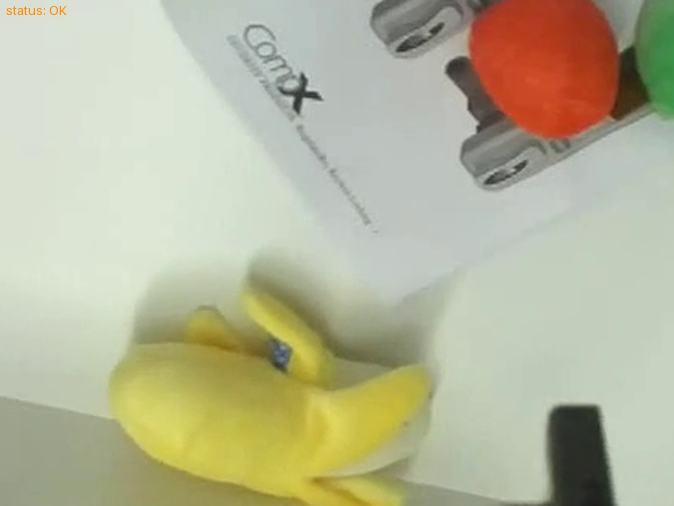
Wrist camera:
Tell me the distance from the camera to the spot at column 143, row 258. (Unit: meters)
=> ~0.458 m
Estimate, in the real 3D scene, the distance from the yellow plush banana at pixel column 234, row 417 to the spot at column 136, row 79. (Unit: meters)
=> ~0.122 m
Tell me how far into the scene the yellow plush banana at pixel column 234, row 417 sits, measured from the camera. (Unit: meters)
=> ~0.425 m
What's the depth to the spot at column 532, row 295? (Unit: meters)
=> ~0.467 m
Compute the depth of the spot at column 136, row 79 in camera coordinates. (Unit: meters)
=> ~0.424 m
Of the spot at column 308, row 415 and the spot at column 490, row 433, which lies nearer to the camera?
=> the spot at column 308, row 415
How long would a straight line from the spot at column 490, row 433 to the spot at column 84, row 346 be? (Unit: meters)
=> ~0.169 m
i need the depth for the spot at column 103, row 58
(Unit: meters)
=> ~0.421 m
